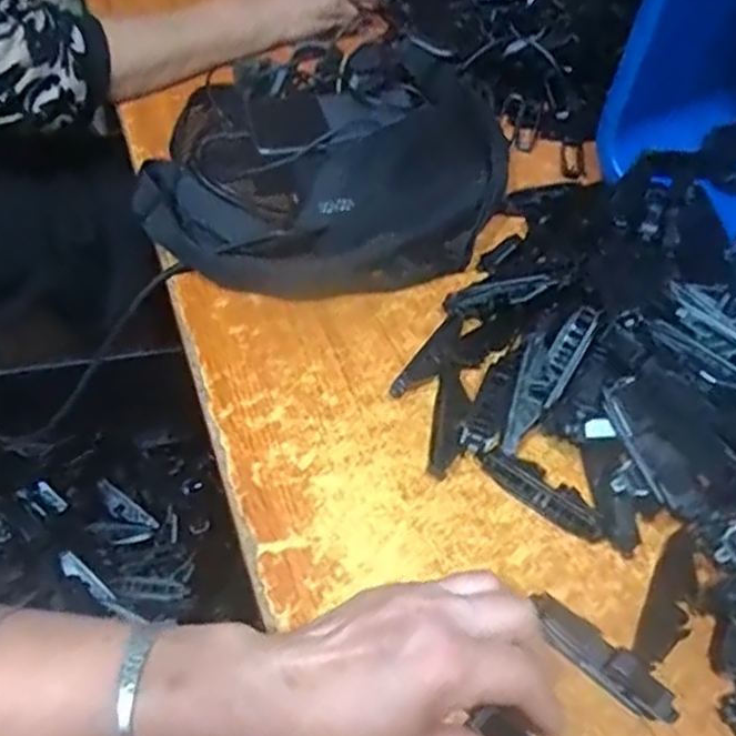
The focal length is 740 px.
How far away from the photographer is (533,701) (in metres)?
0.312

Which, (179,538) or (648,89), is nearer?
(648,89)

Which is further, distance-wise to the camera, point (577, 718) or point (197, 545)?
point (197, 545)

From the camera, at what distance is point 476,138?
559 mm

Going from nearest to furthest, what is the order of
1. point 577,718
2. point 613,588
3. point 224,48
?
point 577,718 < point 613,588 < point 224,48

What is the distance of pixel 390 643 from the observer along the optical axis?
30.4 cm

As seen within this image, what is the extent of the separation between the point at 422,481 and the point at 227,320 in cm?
17.4

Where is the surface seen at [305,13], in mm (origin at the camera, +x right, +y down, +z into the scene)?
(-59, -338, 709)

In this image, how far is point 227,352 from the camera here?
1.579 ft

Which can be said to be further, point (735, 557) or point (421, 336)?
point (421, 336)

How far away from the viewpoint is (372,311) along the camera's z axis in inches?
20.31

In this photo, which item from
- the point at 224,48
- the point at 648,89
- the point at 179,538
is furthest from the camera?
the point at 179,538

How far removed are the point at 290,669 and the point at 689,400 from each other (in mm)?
262

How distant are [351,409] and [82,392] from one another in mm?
502

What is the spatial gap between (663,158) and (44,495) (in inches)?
26.58

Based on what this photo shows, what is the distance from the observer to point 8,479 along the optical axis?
853 mm

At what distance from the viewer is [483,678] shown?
0.302 meters

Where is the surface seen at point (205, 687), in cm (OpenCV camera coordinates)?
(-6.4, 12.6, 29.4)

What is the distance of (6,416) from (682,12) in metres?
0.765

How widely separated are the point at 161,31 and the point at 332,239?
27.8cm

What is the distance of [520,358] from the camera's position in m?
0.458

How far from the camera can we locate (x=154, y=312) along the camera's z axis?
0.828 m

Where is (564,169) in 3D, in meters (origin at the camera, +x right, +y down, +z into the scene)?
(0.168, -0.170, 0.636)
